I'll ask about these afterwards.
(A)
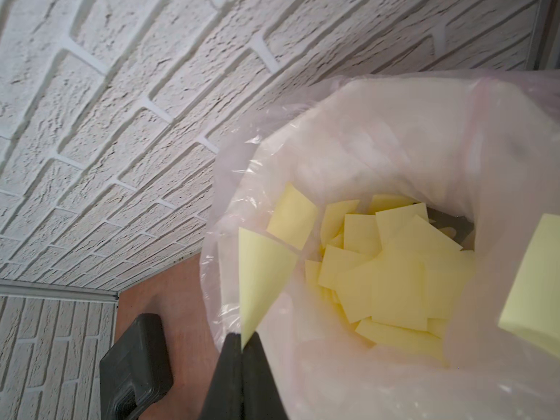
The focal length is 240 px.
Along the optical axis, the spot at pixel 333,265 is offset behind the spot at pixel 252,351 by 0.243 m.
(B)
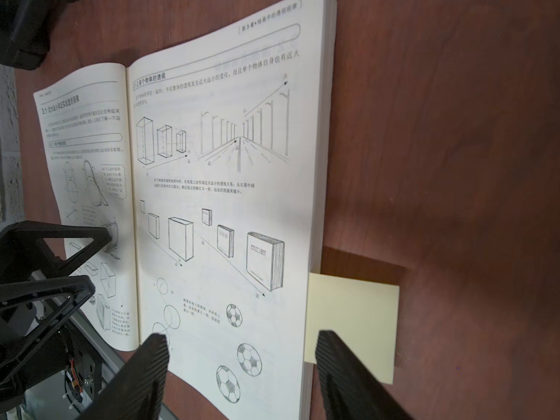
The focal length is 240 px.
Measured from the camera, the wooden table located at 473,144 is 0.122 m away.
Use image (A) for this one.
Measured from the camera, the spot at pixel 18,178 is 0.331 m away.
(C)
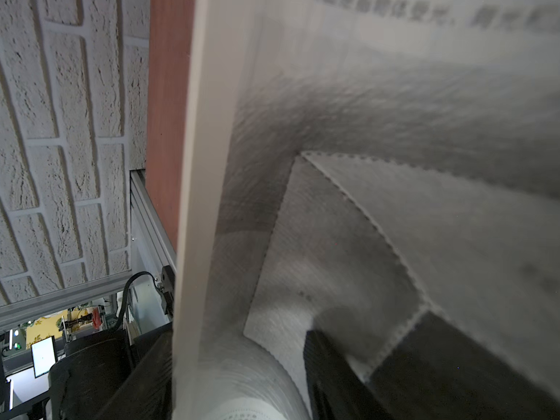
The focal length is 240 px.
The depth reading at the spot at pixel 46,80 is 0.292 m.
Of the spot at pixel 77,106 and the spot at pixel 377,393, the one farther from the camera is the spot at pixel 77,106.
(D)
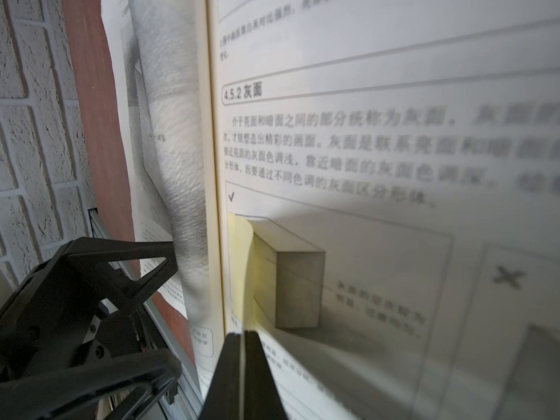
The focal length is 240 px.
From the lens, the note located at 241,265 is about 0.117 m away.
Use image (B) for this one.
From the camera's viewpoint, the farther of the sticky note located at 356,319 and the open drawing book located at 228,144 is the open drawing book.
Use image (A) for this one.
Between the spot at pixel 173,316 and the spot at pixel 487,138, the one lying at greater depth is the spot at pixel 173,316.
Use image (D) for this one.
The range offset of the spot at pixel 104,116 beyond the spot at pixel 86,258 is 0.112 m.
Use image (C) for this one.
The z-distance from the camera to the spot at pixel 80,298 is 0.536 m.
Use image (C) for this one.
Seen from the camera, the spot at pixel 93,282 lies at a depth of 0.540 m.
